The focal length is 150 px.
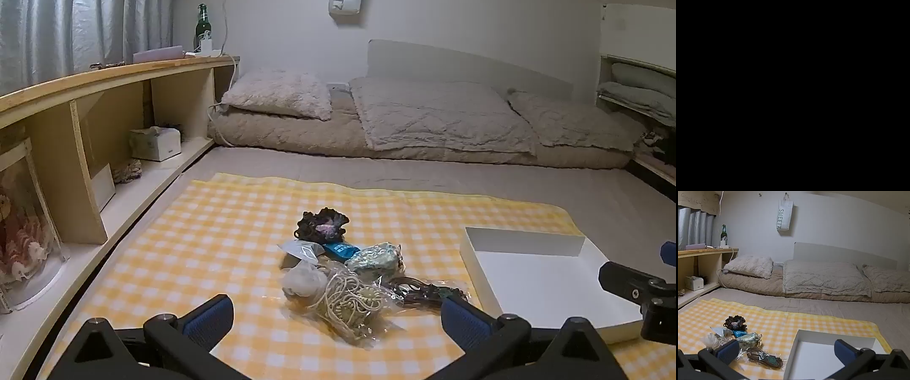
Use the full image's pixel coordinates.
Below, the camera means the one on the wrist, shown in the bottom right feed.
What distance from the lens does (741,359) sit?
39.3 cm

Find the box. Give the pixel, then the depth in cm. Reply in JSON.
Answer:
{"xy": [816, 360], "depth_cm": 41.8}

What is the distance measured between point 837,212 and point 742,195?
3.197ft

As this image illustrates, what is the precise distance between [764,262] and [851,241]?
0.868m

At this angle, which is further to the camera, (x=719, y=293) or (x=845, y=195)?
(x=845, y=195)

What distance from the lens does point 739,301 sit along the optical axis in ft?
2.853

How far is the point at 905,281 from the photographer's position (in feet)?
3.594

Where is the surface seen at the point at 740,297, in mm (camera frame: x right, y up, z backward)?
(-360, -73, -932)

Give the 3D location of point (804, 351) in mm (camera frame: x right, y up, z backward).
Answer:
(36, -222, -466)

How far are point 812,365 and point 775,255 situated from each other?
1166 millimetres

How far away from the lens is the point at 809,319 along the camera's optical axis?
71.6cm

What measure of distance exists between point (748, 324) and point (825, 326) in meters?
0.355

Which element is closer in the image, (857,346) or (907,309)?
(857,346)

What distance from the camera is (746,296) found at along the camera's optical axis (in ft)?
3.158

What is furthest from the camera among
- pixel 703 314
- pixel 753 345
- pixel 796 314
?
pixel 796 314

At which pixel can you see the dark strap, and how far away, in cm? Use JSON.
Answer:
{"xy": [765, 359], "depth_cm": 38.8}

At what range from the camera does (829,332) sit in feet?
1.999

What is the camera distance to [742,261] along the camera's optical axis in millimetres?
1115

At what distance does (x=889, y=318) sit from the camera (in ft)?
2.530
